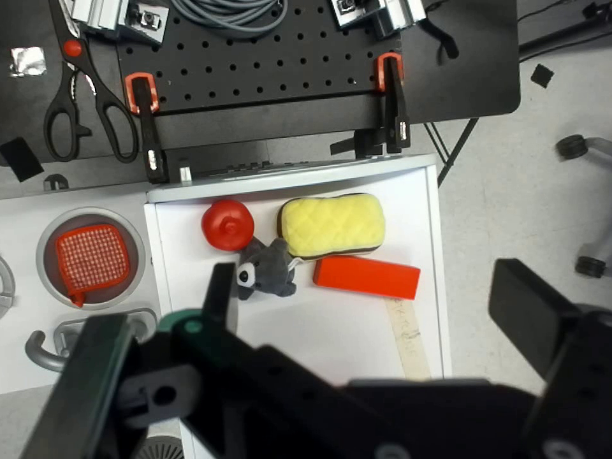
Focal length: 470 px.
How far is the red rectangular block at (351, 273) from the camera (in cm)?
42.4
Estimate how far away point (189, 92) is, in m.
0.486
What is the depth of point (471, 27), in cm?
55.3
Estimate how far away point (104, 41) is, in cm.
46.8
